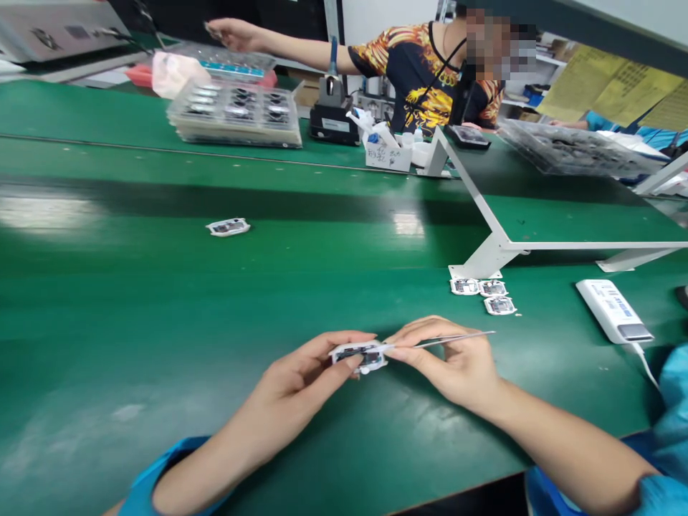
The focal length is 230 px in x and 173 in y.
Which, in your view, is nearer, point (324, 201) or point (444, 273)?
point (444, 273)

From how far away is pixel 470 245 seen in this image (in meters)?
0.39

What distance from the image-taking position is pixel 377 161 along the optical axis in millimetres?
585

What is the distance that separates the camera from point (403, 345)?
0.19 m

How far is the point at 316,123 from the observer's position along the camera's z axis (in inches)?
26.00

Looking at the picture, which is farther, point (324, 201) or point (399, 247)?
point (324, 201)

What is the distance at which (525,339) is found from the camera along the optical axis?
0.899 ft

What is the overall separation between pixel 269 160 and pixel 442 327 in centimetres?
62.5

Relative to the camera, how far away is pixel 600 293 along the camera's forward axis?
0.28m

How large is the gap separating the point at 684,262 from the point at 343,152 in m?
1.01

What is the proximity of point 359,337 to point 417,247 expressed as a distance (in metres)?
0.24

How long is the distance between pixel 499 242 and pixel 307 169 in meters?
0.51

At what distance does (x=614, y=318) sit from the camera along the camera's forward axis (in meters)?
0.24

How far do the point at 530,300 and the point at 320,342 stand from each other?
334 millimetres

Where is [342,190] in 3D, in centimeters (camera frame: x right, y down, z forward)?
(-0.1, -20.2, 54.8)

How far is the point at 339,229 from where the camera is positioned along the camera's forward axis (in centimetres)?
45.8

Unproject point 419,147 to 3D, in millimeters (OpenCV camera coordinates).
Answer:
(190, -393, 580)

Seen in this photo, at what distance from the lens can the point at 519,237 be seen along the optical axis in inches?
9.16

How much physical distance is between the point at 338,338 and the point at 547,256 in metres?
0.47

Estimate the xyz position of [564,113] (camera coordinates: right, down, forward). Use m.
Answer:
(0.462, -0.430, 0.364)
